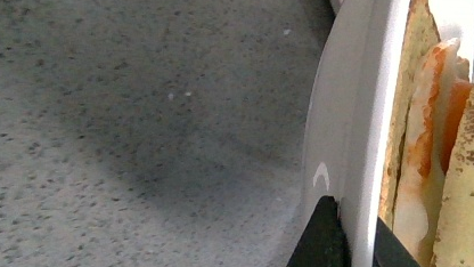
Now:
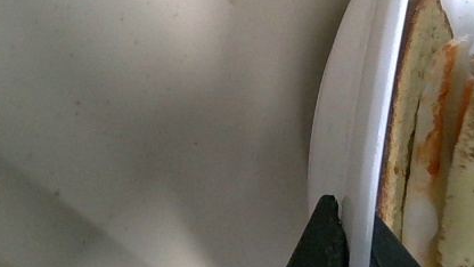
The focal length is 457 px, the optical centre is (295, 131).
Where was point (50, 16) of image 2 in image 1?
out of view
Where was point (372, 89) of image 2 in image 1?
moved
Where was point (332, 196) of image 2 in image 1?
on the gripper
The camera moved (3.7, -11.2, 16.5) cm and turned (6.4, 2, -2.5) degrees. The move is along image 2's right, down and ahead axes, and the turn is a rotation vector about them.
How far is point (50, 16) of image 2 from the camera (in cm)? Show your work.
In image 1: out of view, so can't triangulate
Depth by eye ≈ 7.5 cm
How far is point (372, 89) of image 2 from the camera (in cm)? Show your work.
In image 1: it moved, so can't triangulate
Depth by eye ≈ 7.2 cm
